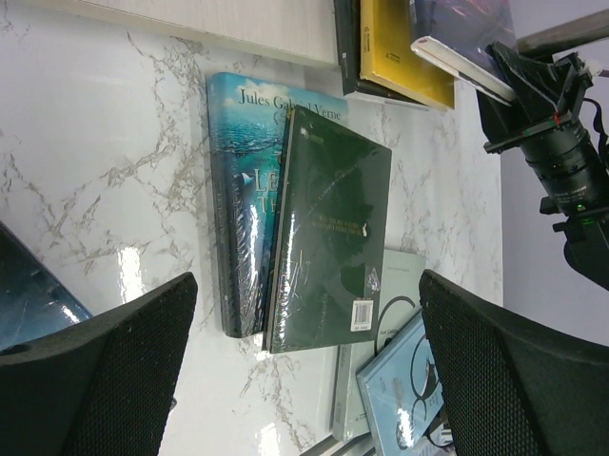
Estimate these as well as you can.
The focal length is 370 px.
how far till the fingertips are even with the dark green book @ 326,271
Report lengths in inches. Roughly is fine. 4 inches
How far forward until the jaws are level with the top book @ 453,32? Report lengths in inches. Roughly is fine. 8 inches
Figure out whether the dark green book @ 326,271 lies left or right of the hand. Right
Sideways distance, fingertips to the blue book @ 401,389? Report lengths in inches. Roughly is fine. Right: 5 inches
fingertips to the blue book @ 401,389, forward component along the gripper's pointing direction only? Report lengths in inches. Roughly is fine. 2 inches
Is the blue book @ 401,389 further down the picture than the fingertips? Yes
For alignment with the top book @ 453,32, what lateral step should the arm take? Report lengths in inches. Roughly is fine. Right: 4 inches
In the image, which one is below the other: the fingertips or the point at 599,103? The fingertips
